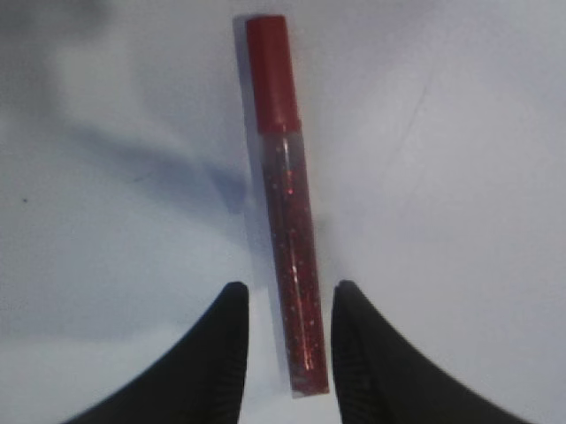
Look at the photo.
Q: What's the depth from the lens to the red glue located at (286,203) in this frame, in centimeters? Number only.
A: 13.7
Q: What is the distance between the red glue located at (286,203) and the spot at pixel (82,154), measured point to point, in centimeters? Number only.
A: 6.5
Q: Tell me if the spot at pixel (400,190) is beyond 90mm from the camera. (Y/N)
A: Y
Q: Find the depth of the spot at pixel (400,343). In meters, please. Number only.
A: 0.087
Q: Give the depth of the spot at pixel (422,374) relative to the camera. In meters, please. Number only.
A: 0.075
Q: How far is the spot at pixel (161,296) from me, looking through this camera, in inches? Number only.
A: 6.0
